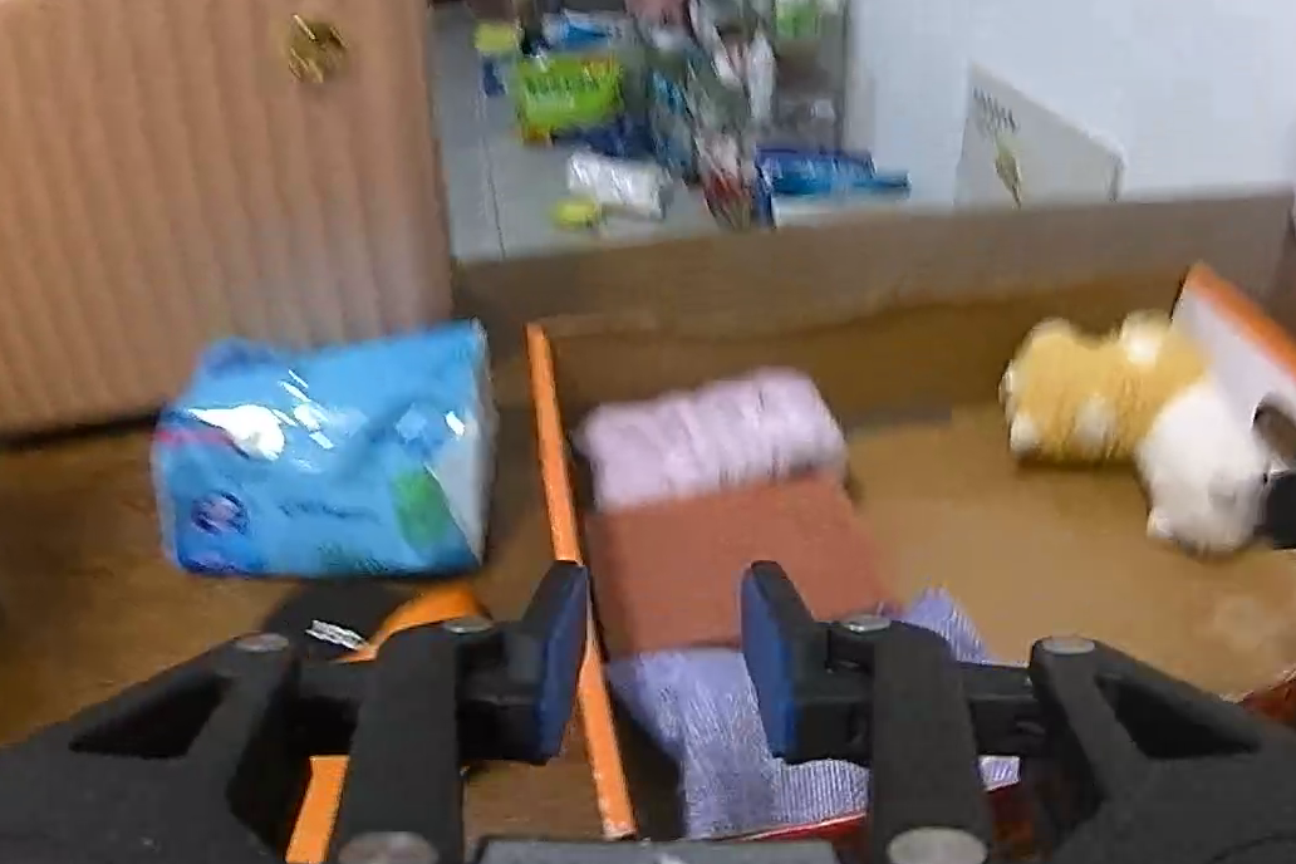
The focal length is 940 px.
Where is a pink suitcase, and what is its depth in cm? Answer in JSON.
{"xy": [142, 142], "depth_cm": 34.0}
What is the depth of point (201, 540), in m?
0.332
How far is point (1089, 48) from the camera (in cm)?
119.3
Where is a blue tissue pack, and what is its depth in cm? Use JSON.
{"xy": [327, 450], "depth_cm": 32.7}
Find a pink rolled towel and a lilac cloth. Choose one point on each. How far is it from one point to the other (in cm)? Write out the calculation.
Pink rolled towel: at (706, 432), depth ≈ 36.0 cm
Lilac cloth: at (723, 723), depth ≈ 23.6 cm
Difference in the image plane ≈ 6.8 cm
Depth difference = 36.0 - 23.6 = 12.4 cm
Distance = sqrt(difference in the image plane^2 + depth difference^2) = sqrt(6.8^2 + 12.4^2) = 14.1 cm
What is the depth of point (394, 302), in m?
0.414
